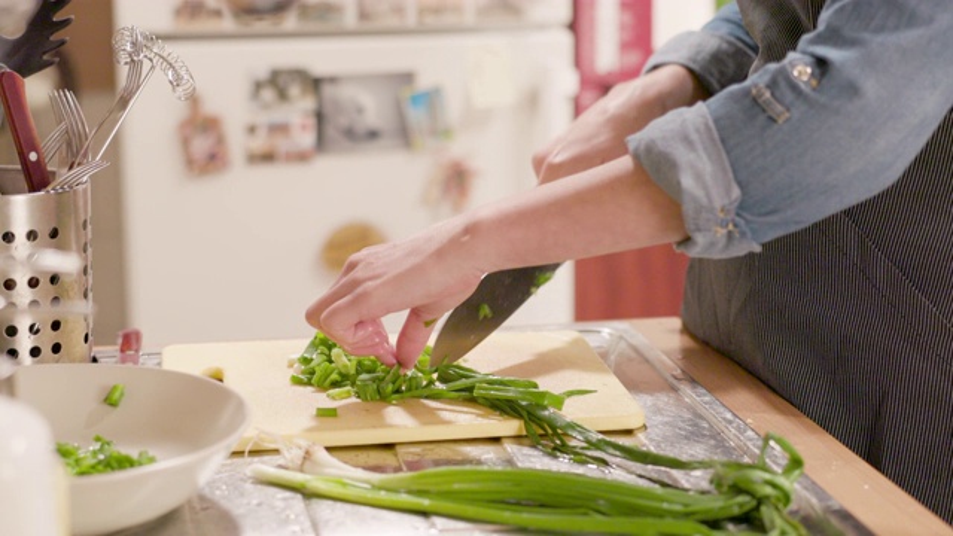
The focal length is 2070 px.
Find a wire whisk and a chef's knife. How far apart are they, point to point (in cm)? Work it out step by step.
Wire whisk: at (134, 84), depth ≈ 149.5 cm
Chef's knife: at (487, 310), depth ≈ 163.2 cm
Difference across the image ≈ 30.6 cm
Depth difference = 163.2 − 149.5 = 13.7 cm
Distance = √(difference across the image² + depth difference²) = √(30.6² + 13.7²) = 33.5 cm
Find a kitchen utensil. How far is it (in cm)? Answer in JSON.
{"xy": [413, 416], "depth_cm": 149.1}
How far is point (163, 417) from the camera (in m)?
1.40
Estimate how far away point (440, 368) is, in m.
1.56
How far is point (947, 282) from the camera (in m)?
1.51
